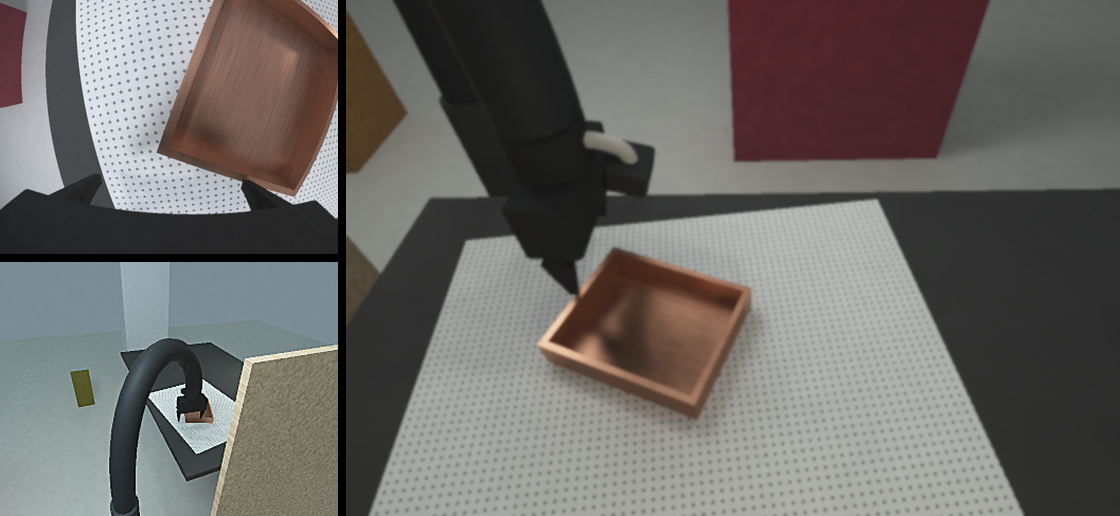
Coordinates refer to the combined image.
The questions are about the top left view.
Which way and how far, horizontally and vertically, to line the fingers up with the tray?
0.074 meters right / 0.074 meters up
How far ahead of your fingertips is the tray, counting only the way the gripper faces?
0.028 meters
